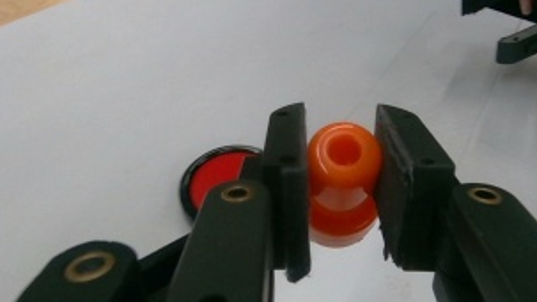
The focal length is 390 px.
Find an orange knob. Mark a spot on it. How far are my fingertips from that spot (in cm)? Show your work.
Where the fingertips would meet: at (330, 157), depth ≈ 10.8 cm
Orange knob: at (342, 146), depth ≈ 10.5 cm
Ahead = object depth - fingertip depth = 10.5 - 10.8 = -0.3 cm
Right of the fingertips ≈ 0.3 cm
Down from the fingertips ≈ -0.3 cm
Straight-line distance = sqrt(ahead^2 + right^2 + down^2) = sqrt((-0.3)^2 + 0.3^2 + (-0.3)^2) = 0.5 cm
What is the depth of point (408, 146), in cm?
9.0
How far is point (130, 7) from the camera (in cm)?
37.2
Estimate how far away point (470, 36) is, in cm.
42.0
